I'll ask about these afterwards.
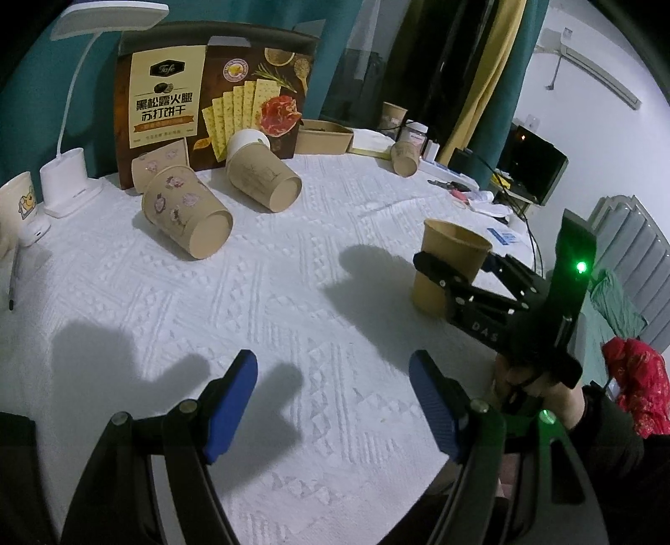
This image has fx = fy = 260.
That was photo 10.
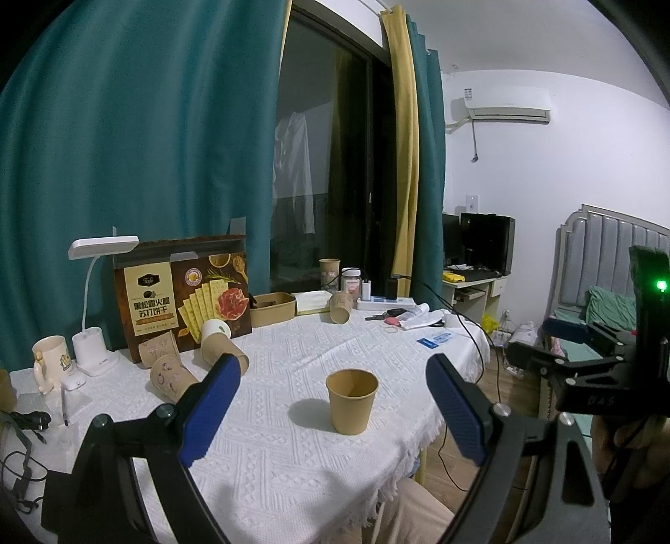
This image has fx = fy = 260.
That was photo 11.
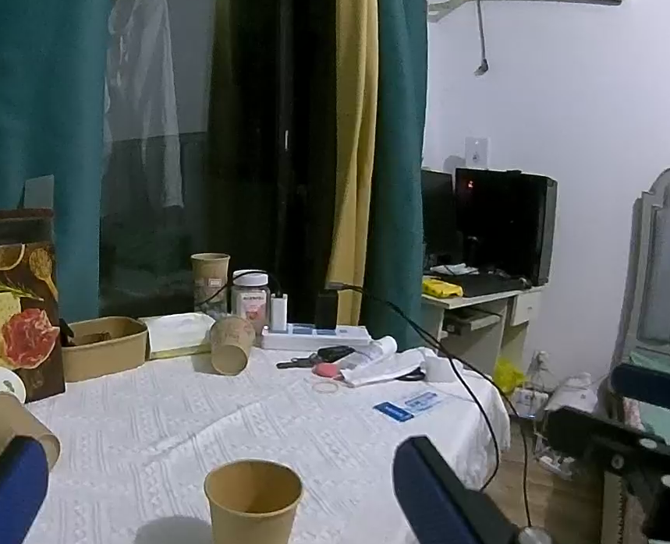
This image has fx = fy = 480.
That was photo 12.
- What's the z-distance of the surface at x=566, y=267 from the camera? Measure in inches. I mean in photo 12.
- about 82.1 inches
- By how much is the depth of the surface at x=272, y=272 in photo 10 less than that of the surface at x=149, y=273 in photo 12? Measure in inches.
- 52.2 inches
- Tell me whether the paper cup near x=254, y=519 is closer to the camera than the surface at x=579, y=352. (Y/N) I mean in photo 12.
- Y
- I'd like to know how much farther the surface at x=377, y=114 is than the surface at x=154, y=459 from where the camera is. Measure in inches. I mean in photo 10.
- about 39.2 inches
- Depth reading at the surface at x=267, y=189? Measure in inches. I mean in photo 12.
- about 55.4 inches
